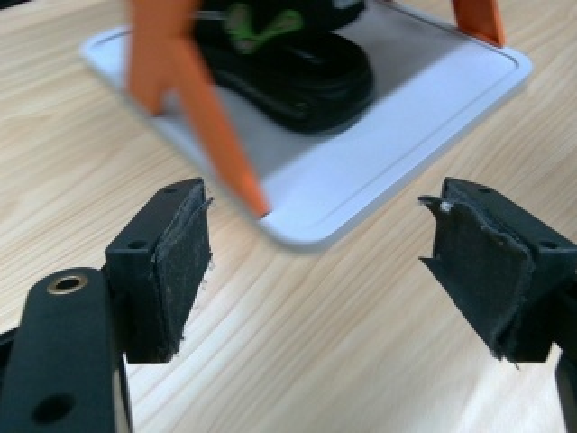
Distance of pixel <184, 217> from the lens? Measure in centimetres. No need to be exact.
9 centimetres
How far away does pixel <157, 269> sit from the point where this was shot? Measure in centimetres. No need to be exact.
8 centimetres
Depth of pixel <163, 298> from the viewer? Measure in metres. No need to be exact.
0.08 metres
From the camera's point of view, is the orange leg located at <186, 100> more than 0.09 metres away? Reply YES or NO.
YES
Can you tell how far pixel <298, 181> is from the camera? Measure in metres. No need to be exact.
0.22 metres
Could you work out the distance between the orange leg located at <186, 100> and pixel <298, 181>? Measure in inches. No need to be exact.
3 inches
